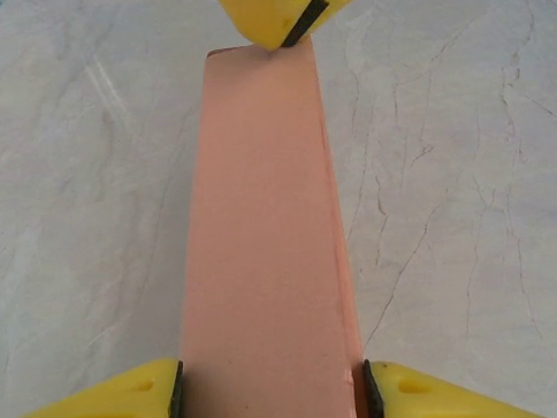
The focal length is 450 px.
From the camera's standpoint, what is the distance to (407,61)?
325mm

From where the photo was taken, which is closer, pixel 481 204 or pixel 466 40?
pixel 481 204

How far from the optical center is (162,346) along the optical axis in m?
0.210

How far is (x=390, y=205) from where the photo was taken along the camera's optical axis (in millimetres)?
244

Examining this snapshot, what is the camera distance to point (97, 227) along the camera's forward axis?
10.52 inches

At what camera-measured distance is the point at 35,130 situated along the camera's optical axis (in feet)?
1.128

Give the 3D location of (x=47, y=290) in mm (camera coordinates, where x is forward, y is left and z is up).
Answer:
(242, 126, -45)

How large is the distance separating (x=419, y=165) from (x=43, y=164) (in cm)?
25.2

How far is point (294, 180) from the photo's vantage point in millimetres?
123

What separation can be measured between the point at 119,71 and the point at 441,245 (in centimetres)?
29.8

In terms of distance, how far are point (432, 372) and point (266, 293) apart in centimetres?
11.7

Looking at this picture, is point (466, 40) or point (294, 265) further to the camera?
point (466, 40)

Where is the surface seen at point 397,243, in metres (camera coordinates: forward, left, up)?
(0.227, -0.060, -0.017)

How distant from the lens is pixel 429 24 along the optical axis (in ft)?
1.154

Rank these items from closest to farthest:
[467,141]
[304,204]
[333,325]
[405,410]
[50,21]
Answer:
[405,410] → [333,325] → [304,204] → [467,141] → [50,21]

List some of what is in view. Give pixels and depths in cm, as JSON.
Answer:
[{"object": "paper box", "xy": [262, 230], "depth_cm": 11.3}]

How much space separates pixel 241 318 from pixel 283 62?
0.318 feet

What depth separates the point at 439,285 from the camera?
0.688 feet
